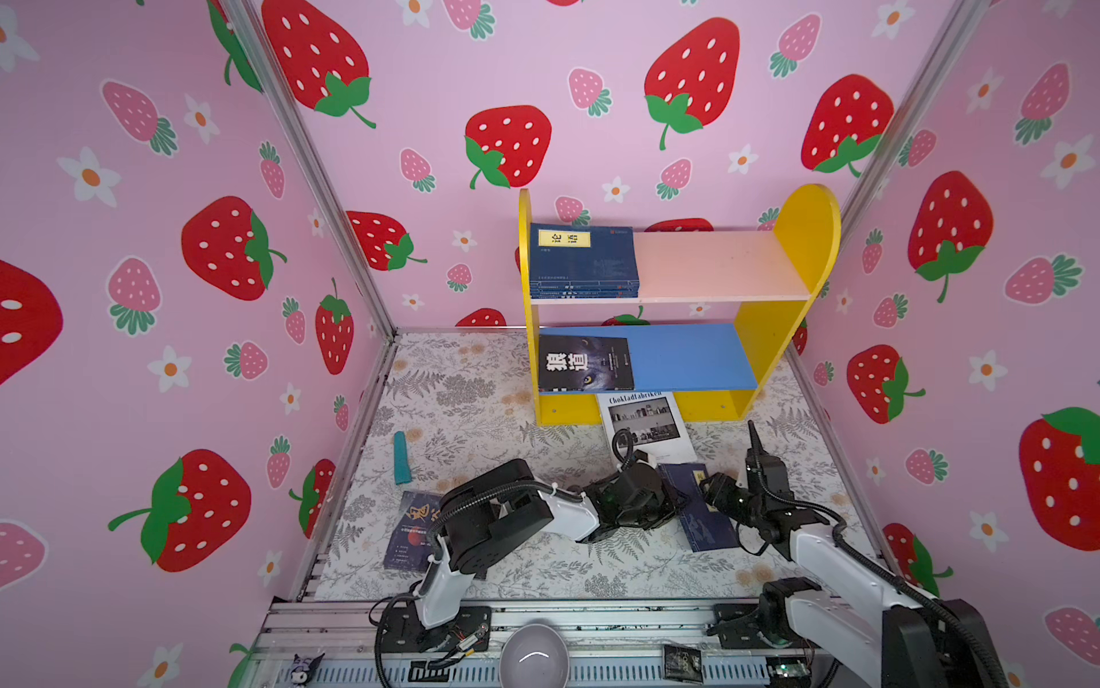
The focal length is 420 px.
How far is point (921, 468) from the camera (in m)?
0.80
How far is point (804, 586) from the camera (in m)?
0.67
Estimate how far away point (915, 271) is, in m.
0.82
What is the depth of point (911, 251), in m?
0.83
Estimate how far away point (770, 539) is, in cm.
64.3
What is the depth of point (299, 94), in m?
0.80
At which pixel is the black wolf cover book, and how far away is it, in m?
(568, 363), 0.954 m
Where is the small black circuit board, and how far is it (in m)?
(684, 665), 0.699 m
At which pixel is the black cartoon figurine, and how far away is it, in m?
(303, 667), 0.692 m
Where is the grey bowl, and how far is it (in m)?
(533, 655), 0.719 m
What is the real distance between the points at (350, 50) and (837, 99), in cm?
93.0
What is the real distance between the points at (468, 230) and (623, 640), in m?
0.95
